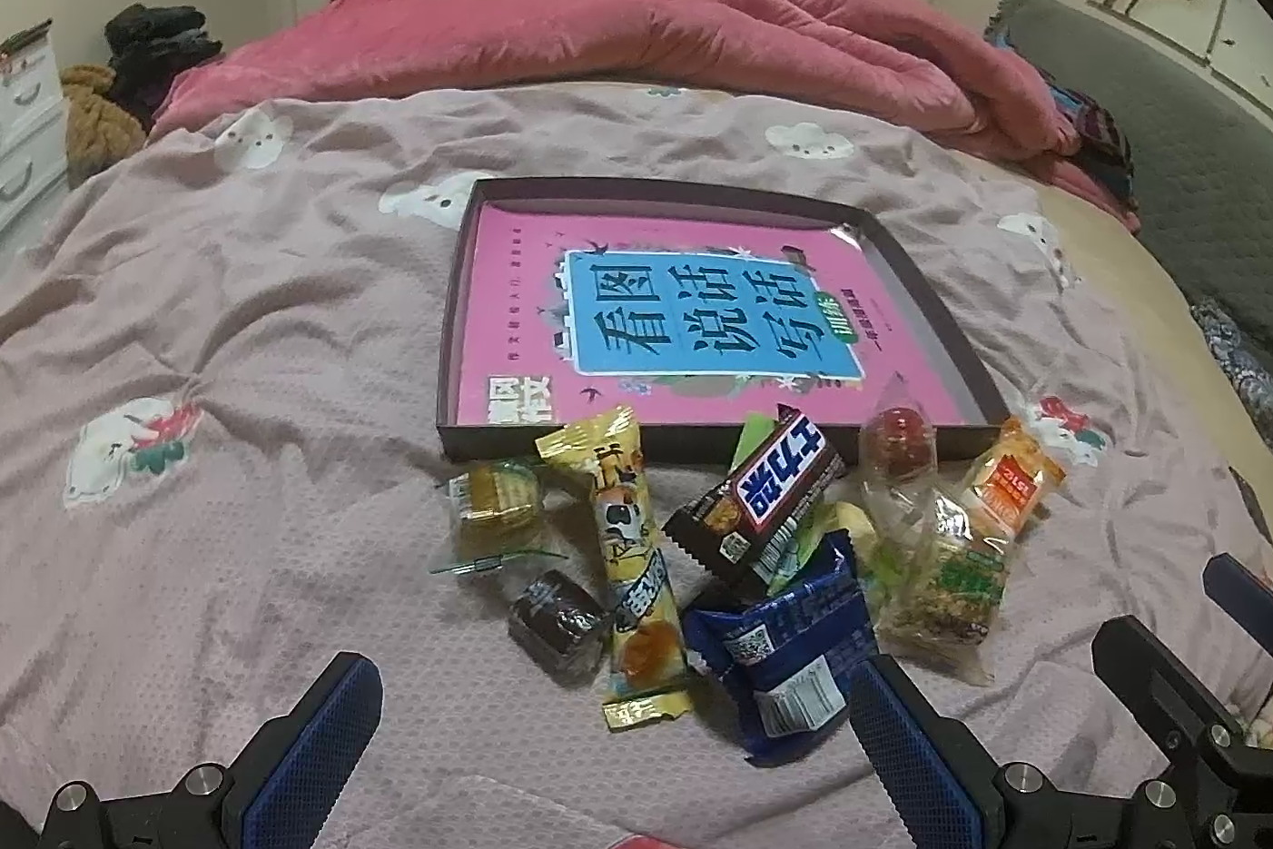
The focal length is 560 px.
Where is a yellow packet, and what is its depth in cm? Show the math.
Pixel: (598, 447)
Opposite edges: (583, 420), (655, 691)
Size in pixels = √((655 − 583)² + (691 − 420)²) = 280 px
Actual size ≈ 10.4 cm
Distance = focal length × actual size / size in pixels = 560 × 10.4 / 280 = 20.8 cm
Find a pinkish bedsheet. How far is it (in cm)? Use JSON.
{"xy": [937, 65], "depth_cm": 67.3}
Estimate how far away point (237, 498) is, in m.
0.207
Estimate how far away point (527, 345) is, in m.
0.284
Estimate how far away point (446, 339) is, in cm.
24.4
